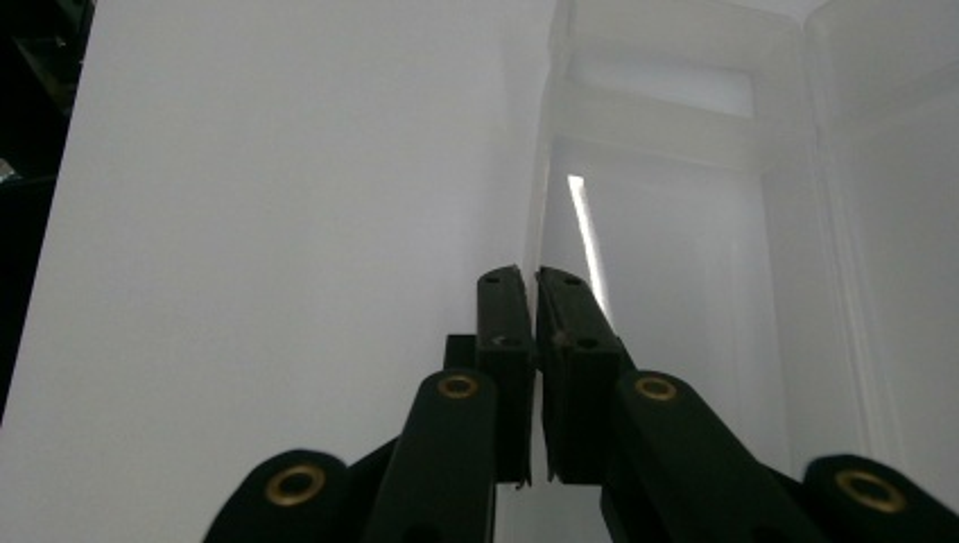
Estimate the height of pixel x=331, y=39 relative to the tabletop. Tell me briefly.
It's 0 mm up.
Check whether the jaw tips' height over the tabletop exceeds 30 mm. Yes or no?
no
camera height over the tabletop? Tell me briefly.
The camera is at 124 mm.
